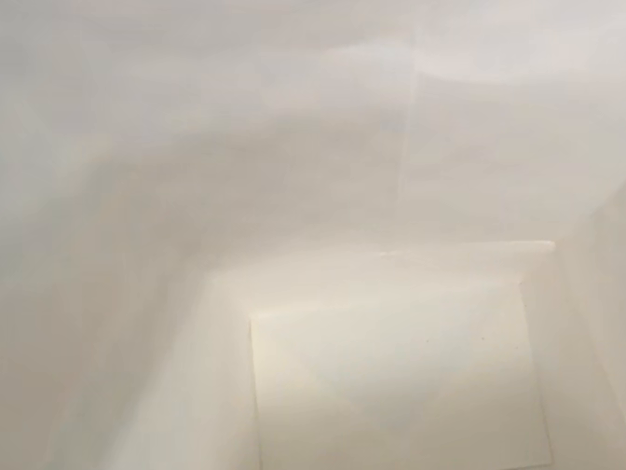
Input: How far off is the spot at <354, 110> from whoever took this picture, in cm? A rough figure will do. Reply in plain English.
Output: The spot at <354, 110> appears at a camera distance of 14cm.
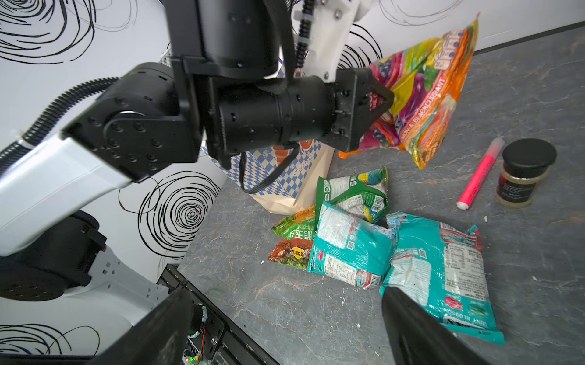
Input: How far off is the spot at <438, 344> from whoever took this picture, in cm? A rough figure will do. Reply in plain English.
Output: The spot at <438, 344> appears at a camera distance of 6cm.
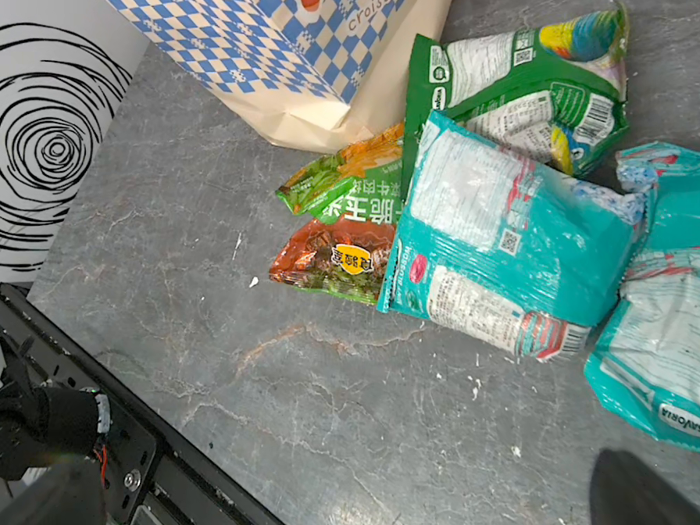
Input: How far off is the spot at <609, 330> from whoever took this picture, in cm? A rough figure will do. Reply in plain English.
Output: The spot at <609, 330> appears at a camera distance of 29cm.
